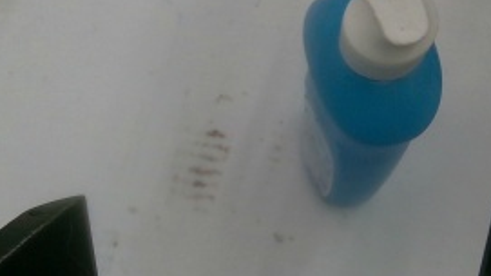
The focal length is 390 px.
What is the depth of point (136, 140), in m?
0.342
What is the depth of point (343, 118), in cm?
16.2
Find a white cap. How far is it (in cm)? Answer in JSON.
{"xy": [392, 13], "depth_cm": 12.8}
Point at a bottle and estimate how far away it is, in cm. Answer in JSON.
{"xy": [372, 80], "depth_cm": 14.9}
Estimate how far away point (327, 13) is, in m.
0.164
